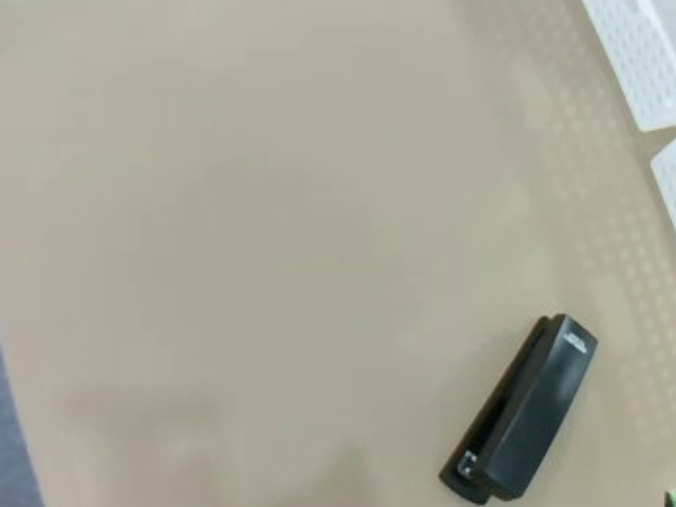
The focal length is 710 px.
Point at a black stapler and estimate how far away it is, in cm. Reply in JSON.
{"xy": [493, 463], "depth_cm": 36.5}
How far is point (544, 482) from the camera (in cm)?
42.3
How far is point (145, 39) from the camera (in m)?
0.398
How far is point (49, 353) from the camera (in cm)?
36.1
